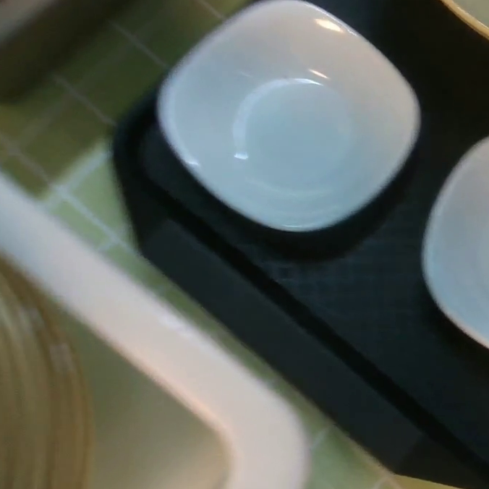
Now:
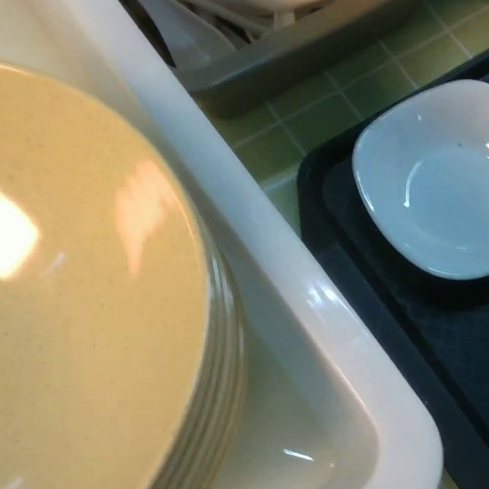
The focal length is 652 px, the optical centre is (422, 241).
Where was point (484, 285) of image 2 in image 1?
[346, 228]
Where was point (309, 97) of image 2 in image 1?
[100, 55]
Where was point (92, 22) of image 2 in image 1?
out of view
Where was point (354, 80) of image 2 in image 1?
[148, 25]
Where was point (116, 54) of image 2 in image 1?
out of view
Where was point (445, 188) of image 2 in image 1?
[281, 130]
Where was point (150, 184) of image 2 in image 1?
out of view
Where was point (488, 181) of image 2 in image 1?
[327, 111]
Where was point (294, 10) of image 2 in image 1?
out of view
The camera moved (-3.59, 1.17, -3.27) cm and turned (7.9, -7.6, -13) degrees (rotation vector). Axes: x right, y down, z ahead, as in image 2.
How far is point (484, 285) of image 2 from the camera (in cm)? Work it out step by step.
In image 1: (346, 228)
Lens distortion: small
Without the rotation = (346, 228) rotated by (-7.9, 7.6, 13) degrees = (427, 310)
Parallax in x = 427 − 484 = -57 px
Pixels from centre = 427 − 422 = 5 px
Depth = (focal length × move right − pixels from centre × move ahead) / parallax = (652 × (-3.59) − 5 × (-3.27)) / (-57) = (-2340.68 − (-16.35)) / (-57) = -2324.33 / (-57) = 40.8 cm
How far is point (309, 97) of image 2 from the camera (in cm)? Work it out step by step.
In image 1: (100, 55)
Lens distortion: small
Without the rotation = (100, 55) rotated by (-7.9, 7.6, 13) degrees = (245, 103)
Parallax in x = 245 − 309 = -64 px
Pixels from centre = 245 − 422 = -177 px
Depth = (focal length × move right − pixels from centre × move ahead) / parallax = (652 × (-3.59) − (-177) × (-3.27)) / (-64) = (-2340.68 − 578.79) / (-64) = -2919.47 / (-64) = 45.6 cm
